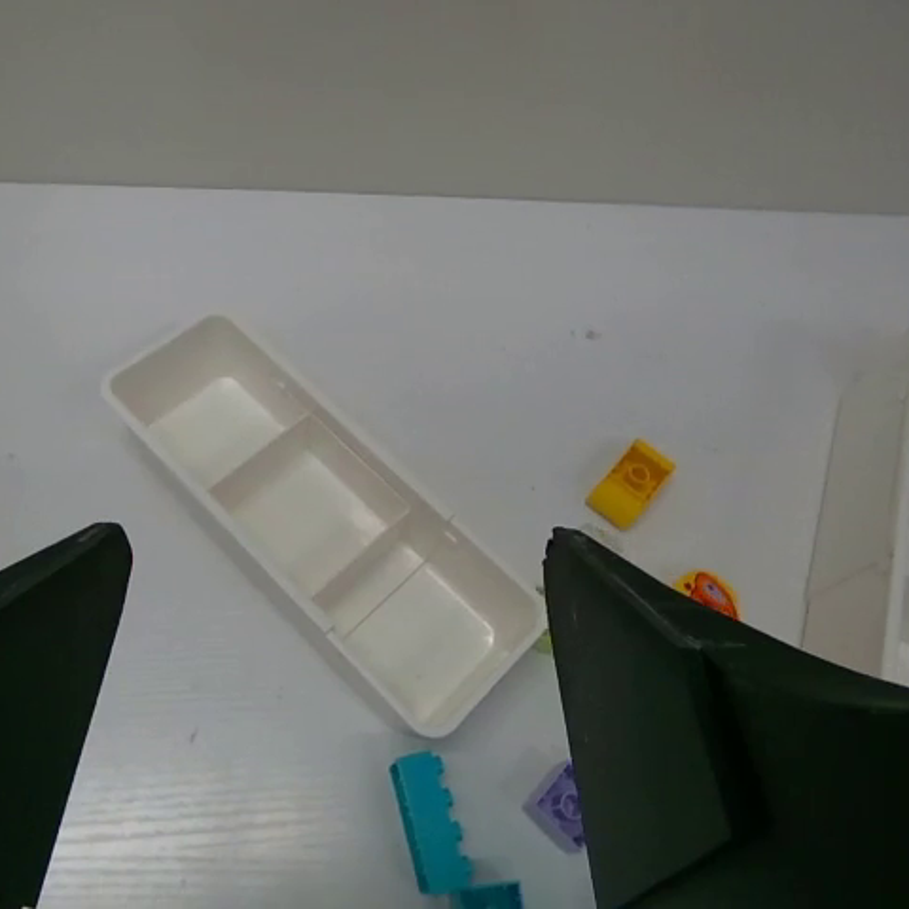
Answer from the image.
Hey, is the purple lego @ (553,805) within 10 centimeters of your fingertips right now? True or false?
false

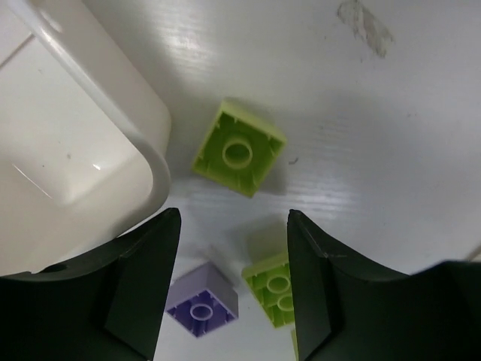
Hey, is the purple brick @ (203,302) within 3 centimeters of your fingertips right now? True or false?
false

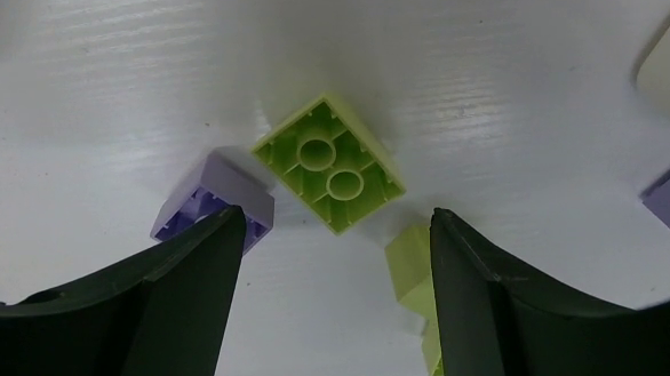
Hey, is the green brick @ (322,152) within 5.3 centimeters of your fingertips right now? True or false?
true

